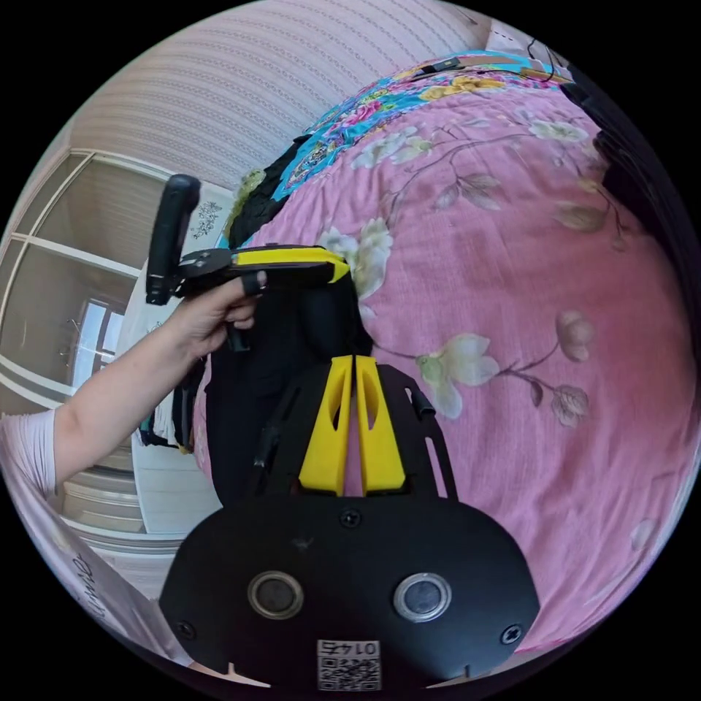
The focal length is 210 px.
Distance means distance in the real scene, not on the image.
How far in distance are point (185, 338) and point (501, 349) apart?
261 mm

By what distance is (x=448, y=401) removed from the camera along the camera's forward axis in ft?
0.424

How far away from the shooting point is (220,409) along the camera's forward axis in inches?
16.00

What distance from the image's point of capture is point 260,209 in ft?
2.173

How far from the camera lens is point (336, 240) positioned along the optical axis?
263mm

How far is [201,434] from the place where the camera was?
0.559m

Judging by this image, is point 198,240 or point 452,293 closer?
point 452,293

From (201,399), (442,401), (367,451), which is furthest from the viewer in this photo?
(201,399)

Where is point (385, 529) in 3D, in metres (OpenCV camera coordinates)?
(0.010, 0.043, 0.041)

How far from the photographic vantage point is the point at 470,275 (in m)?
0.138

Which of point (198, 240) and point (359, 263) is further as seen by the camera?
point (198, 240)

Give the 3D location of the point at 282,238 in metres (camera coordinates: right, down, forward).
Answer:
(-0.140, -0.259, 0.389)

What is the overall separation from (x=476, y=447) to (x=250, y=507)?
0.128 meters

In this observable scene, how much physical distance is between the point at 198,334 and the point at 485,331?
0.241 m

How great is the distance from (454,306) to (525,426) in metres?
0.098

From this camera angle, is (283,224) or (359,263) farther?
(283,224)

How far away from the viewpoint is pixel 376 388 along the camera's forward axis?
9.4 cm

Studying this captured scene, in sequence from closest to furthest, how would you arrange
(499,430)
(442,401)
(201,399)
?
1. (499,430)
2. (442,401)
3. (201,399)

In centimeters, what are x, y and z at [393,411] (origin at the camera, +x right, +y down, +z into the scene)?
(1.9, 2.2, 8.3)

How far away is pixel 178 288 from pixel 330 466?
7.41 inches

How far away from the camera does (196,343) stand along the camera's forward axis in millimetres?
173

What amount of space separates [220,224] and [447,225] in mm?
1831

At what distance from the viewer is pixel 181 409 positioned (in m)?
0.712
